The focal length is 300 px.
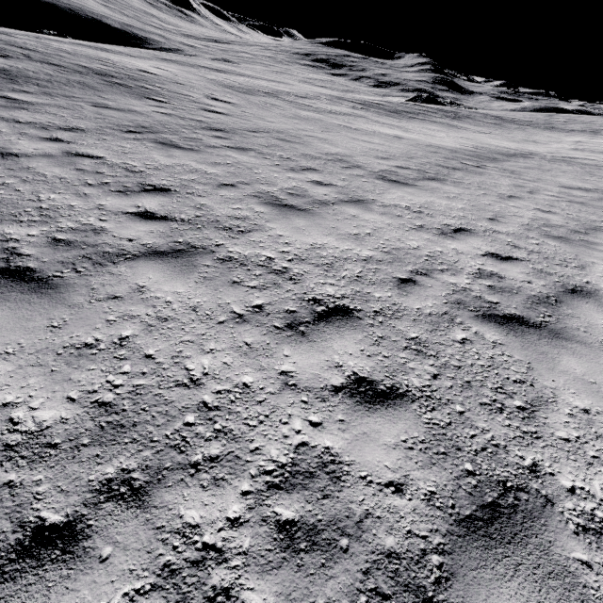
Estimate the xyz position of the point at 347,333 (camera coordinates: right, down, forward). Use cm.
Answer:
(49, 34, 322)

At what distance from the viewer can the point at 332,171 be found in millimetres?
8141

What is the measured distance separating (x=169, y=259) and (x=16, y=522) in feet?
9.17

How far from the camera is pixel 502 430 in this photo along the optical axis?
2.56m

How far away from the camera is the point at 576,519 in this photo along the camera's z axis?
206cm

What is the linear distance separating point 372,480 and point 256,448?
843mm

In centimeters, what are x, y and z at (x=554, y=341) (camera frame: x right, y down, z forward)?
(300, 48, 358)

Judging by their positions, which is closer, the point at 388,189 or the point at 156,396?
the point at 156,396

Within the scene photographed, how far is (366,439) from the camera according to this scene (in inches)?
91.9

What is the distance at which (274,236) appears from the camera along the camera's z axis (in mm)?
4727

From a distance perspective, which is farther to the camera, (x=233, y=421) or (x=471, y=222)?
(x=471, y=222)

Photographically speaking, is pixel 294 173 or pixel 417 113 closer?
pixel 294 173

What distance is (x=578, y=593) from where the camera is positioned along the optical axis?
1.75 m

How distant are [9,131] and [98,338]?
7010mm

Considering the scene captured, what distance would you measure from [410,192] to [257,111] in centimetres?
1027

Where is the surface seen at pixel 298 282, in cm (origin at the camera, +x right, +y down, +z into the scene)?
(-4, -25, 383)

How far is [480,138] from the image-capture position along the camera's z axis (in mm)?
20719

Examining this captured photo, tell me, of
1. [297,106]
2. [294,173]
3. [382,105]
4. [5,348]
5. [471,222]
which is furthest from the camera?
[382,105]

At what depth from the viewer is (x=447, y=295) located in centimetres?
404

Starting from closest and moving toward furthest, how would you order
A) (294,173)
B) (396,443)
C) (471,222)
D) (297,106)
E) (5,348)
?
(396,443) → (5,348) → (471,222) → (294,173) → (297,106)

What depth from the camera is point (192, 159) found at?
7031 mm

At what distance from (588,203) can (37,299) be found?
42.6 feet

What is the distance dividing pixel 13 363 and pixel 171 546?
1937mm
